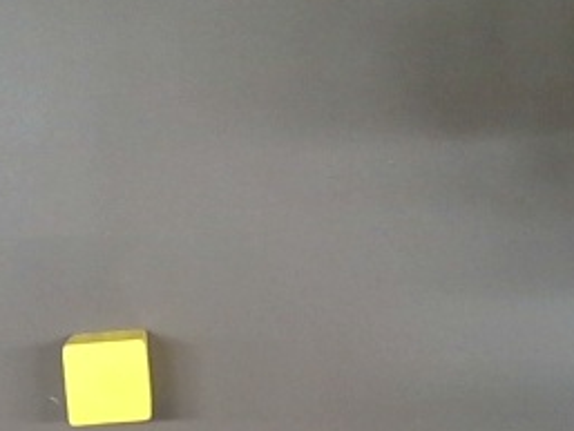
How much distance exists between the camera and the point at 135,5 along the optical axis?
0.55 meters

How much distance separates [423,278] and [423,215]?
40 mm

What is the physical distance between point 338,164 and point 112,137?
0.14m

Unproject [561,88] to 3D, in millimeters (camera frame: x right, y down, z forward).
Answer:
(169, -78, 580)

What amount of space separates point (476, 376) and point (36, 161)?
12.44 inches

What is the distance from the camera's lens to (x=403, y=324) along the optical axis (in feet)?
1.87

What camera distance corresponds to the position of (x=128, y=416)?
1.632ft

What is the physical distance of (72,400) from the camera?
1.617ft

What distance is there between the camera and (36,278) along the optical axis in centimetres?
54.4

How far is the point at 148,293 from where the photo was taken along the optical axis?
0.55 m

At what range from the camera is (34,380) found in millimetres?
543

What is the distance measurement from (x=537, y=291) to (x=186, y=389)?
234mm

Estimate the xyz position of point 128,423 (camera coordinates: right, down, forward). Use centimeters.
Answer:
(-10.4, 13.6, 55.0)

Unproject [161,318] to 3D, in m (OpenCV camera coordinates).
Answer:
(-0.081, 0.067, 0.553)

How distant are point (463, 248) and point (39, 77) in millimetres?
292

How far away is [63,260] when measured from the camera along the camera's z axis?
546 mm

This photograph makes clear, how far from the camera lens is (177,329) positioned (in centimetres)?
55.4

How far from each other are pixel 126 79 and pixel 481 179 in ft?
0.77
